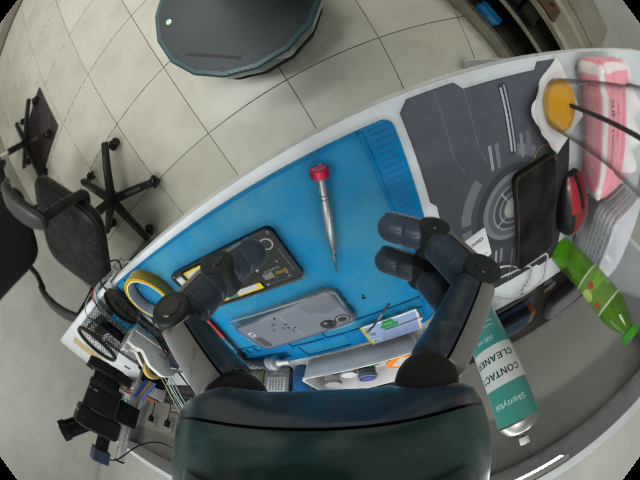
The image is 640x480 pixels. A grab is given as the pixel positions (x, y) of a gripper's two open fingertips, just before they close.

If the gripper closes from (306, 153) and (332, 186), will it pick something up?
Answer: No

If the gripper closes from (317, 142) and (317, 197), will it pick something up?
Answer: Yes

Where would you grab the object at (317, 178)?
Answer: [[316, 152], [321, 188]]

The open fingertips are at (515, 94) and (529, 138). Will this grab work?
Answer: No

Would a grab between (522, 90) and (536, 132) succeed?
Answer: Yes

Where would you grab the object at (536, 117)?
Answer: [[525, 87], [537, 131]]

